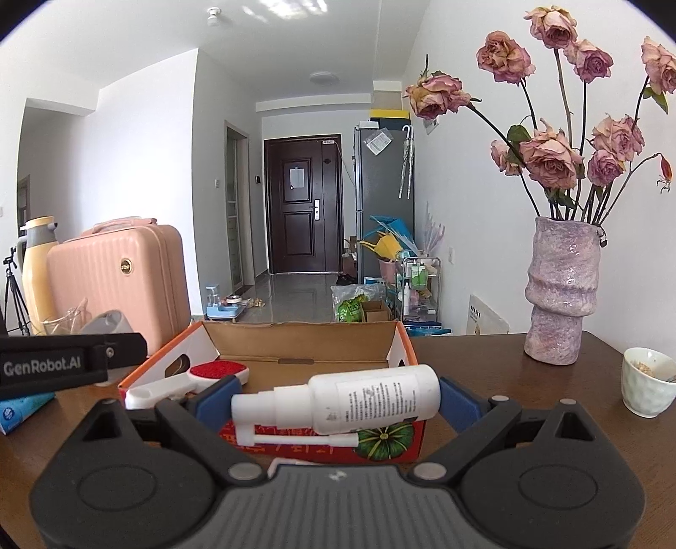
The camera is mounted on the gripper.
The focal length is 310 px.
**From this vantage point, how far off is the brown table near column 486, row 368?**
about 0.454 meters

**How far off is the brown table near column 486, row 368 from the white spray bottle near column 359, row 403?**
about 0.407 meters

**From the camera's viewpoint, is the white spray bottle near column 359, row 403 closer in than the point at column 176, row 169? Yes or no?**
yes

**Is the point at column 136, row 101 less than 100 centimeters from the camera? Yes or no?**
no

